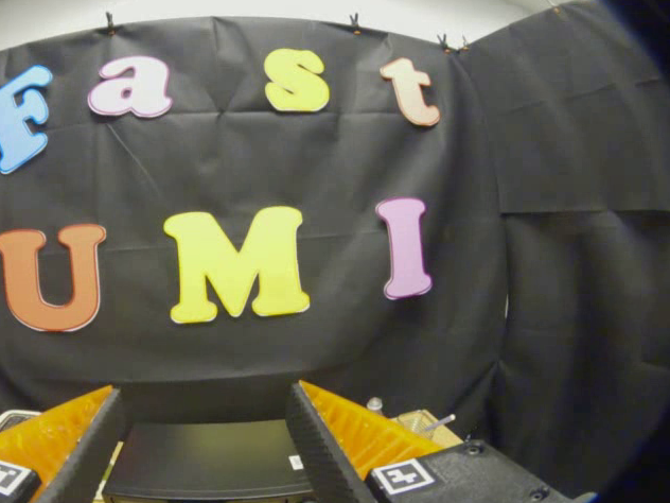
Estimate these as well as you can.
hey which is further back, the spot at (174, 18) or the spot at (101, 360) It's the spot at (174, 18).
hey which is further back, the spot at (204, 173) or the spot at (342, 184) It's the spot at (342, 184).
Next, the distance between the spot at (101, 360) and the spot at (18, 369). It's about 26.0 centimeters.
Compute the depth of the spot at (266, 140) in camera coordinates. I'd say 81.5 centimeters.
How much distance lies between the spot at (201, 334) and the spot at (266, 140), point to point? roughly 57.6 centimeters
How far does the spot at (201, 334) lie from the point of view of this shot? Estimated at 74.4 centimeters.
